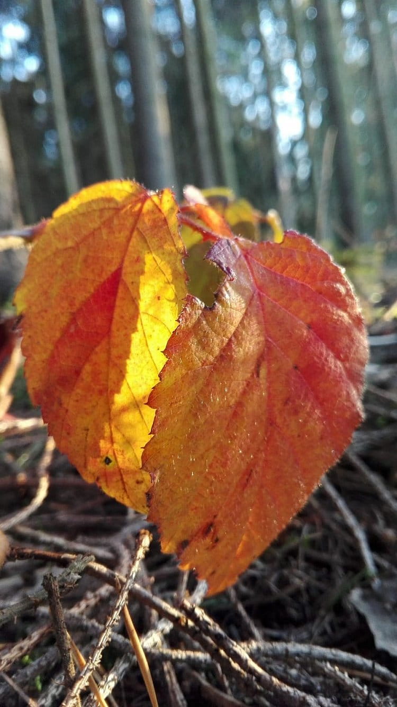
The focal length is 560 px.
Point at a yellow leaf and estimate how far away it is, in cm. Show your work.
Pixel: (103, 328)
Edge pixels: (95, 481), (109, 184)
Apparent span = √((109 - 95)² + (481 - 184)²) = 297 px
Physical span ≈ 5.8 cm
Depth = focal length × physical span / apparent span = 560 × 5.8 / 297 = 10.9 cm
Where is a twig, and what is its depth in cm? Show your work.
Pixel: (59, 628)
Edge pixels: (48, 574), (78, 704)
Apparent span = √((78 - 48)² + (704 - 574)²) = 133 px
Physical span ≈ 2.3 cm
Depth = focal length × physical span / apparent span = 560 × 2.3 / 133 = 9.7 cm
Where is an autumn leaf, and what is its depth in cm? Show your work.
Pixel: (252, 404)
Edge pixels: (199, 576), (306, 237)
Apparent span = √((306 - 199)² + (576 - 237)²) = 355 px
Physical span ≈ 6.4 cm
Depth = focal length × physical span / apparent span = 560 × 6.4 / 355 = 10.1 cm
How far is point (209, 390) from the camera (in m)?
0.095
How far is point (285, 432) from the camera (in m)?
0.102
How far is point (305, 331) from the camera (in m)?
0.104
